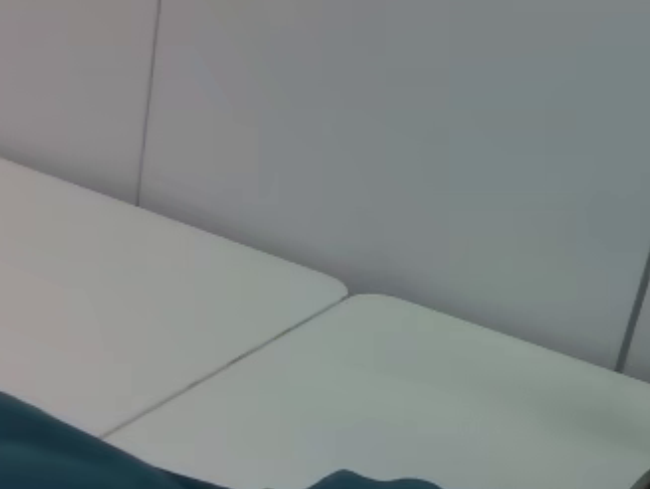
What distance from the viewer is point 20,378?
0.643 metres

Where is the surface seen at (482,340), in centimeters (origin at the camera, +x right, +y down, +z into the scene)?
(10.5, 6.4, 80.3)

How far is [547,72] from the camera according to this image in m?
0.773

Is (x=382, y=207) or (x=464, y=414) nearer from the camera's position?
(x=464, y=414)

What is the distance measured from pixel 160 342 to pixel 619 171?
30.6cm

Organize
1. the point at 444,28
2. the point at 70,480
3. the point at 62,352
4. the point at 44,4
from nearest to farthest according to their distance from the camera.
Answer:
the point at 70,480 < the point at 62,352 < the point at 444,28 < the point at 44,4

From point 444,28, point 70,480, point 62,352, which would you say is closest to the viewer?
point 70,480

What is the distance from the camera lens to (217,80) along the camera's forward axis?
0.883 metres

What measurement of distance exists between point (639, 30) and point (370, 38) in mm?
180

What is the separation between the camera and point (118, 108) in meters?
0.927

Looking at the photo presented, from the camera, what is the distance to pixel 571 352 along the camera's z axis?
0.809 metres

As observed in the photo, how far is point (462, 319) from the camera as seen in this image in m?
0.837

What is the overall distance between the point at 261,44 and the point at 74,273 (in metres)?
0.206

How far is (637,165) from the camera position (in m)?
0.761

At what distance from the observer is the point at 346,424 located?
65.4 centimetres

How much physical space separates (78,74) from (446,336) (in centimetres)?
34.8

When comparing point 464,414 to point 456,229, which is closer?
point 464,414

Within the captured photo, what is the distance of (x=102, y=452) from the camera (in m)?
0.570

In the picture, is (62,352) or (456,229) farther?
(456,229)

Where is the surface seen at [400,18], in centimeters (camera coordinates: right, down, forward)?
(5.0, -14.8, 80.9)

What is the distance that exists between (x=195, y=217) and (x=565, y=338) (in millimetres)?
293

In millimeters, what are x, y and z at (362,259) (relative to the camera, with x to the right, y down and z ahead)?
(27, 10, 866)

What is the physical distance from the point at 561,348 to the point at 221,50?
31.6 cm
